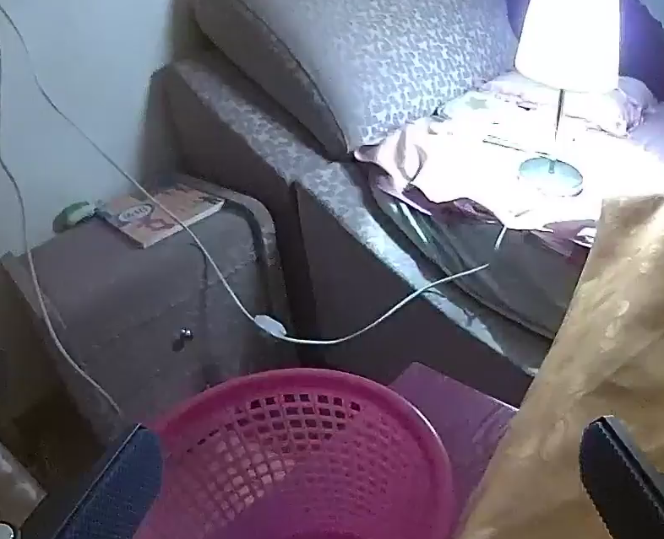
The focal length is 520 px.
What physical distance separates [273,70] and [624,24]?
102.2 centimetres

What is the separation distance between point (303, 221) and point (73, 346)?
45.4 cm

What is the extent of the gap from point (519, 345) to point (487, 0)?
1.067m

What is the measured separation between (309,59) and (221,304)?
480mm

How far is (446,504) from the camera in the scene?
0.255 metres

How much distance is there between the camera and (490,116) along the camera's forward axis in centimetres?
102.3

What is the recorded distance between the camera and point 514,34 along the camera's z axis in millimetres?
1307

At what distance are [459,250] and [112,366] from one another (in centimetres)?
59.4

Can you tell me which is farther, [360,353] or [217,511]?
[360,353]

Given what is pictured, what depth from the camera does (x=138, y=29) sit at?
0.994 meters

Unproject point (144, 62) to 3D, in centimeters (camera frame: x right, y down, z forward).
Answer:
(-41.7, -45.4, 103.4)

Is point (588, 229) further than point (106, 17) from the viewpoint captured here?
No

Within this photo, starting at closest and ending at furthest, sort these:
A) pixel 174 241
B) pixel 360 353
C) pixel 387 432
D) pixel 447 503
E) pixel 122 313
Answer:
pixel 447 503 → pixel 387 432 → pixel 122 313 → pixel 174 241 → pixel 360 353

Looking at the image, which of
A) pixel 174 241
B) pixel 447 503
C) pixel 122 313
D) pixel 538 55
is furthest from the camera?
pixel 174 241

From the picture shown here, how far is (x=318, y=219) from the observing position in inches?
35.74

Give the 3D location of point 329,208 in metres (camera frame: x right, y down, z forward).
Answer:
(-0.005, -0.103, 0.882)

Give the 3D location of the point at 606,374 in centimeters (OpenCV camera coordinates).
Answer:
(14.3, 5.5, 24.2)

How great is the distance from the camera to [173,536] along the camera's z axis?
32.5cm

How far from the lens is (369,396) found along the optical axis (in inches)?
13.56

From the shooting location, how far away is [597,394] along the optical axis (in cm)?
23.3

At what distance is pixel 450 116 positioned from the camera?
1.022 meters

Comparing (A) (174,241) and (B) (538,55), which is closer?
(B) (538,55)

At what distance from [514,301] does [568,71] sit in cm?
36.0
